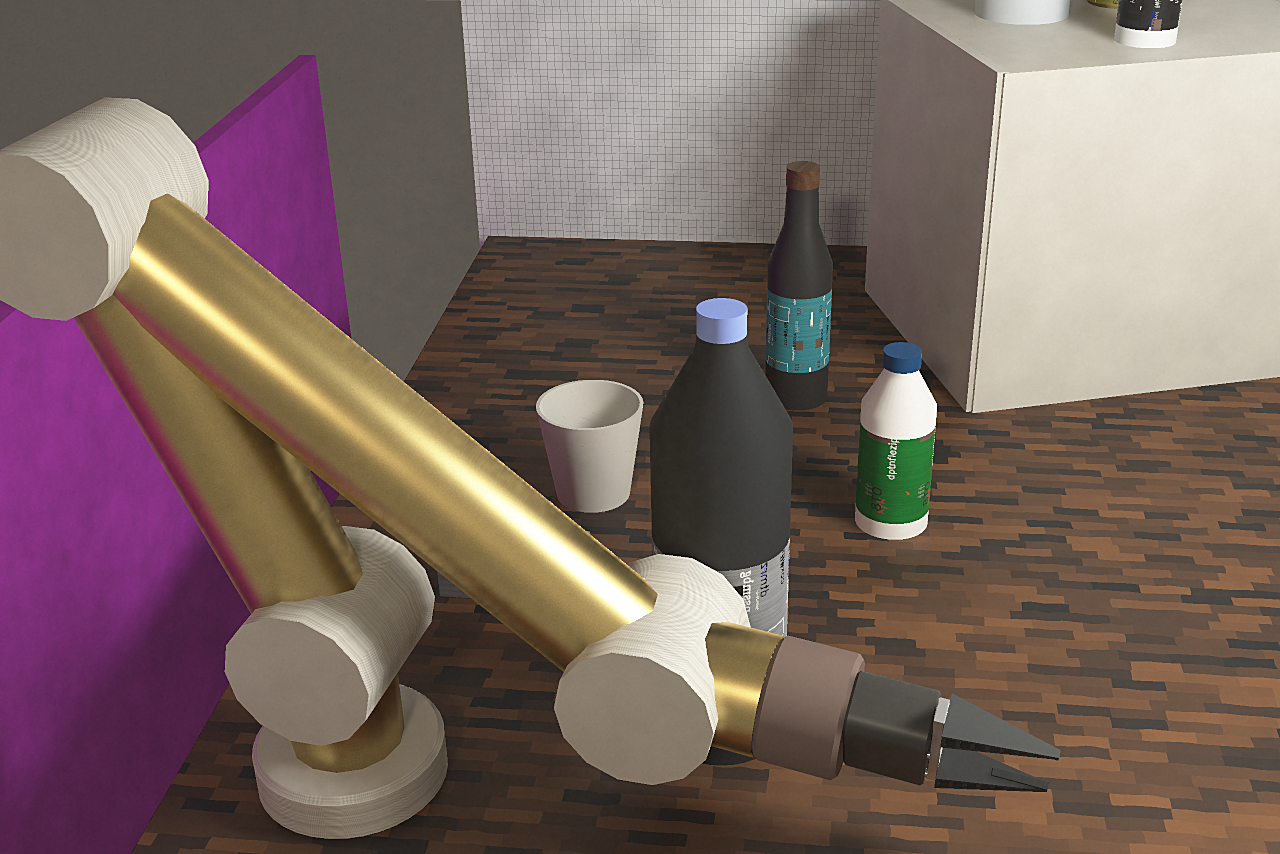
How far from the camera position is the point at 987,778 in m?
0.872

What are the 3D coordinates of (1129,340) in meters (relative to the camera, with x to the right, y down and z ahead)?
(0.459, -0.081, 1.413)

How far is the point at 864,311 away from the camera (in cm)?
162.3

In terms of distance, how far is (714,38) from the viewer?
169.0 centimetres

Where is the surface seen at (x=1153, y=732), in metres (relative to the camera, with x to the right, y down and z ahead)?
(0.346, 0.206, 1.016)

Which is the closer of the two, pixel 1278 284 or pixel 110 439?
pixel 110 439

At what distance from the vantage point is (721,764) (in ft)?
3.269

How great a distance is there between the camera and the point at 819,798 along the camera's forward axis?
3.175ft

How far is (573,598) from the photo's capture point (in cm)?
85.6

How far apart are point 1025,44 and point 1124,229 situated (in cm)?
18.8

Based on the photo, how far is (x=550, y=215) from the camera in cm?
181.8

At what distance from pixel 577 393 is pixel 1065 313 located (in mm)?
459

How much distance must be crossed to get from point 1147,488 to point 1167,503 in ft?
0.087

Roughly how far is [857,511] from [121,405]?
0.647m

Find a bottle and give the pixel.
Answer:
(896, 448)

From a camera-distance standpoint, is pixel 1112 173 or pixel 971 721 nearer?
pixel 971 721

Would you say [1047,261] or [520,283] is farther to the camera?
[520,283]

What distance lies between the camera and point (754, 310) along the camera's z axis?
1.631 metres
